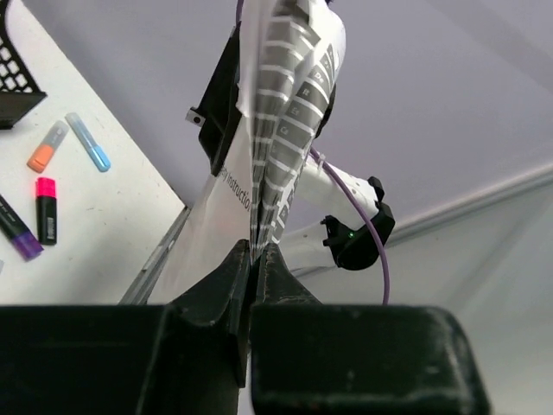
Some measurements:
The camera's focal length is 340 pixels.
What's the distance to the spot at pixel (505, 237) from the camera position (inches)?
Maybe 29.9 in.
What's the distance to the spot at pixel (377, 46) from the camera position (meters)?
About 0.658 m.
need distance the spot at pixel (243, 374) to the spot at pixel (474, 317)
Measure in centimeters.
My estimate is 78.6 cm.
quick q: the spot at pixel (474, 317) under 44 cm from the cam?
no
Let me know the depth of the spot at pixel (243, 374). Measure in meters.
It's roughly 0.075 m from the lens.
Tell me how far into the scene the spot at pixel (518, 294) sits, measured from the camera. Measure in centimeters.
I'd estimate 68.5 cm.
